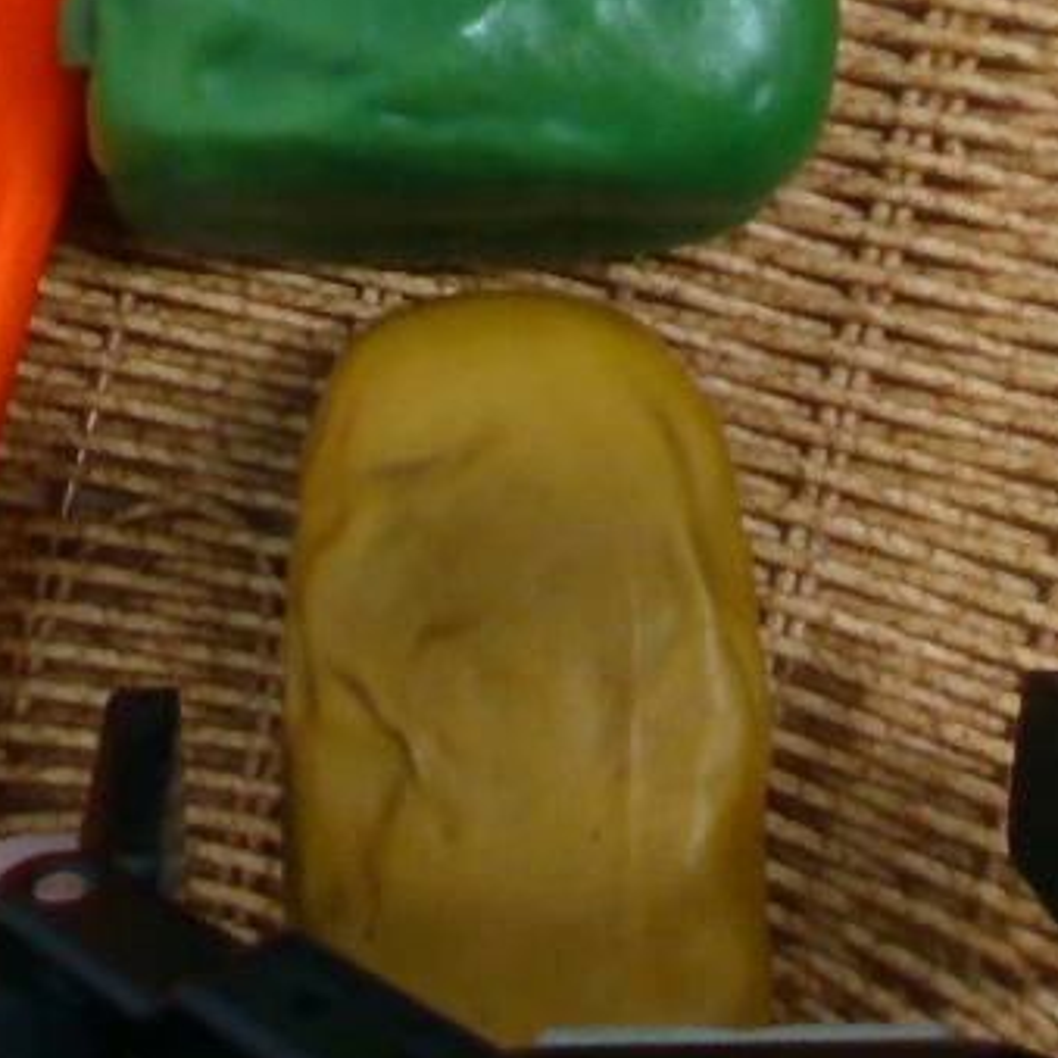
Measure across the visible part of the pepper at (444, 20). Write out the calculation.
Real span ≈ 8.5 cm
Opposite edges: (67, 20), (834, 20)
Span in pixels = 834 − 67 = 767 px
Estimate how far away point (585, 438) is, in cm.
18.7
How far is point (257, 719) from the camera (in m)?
0.241
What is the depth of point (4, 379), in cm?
22.5
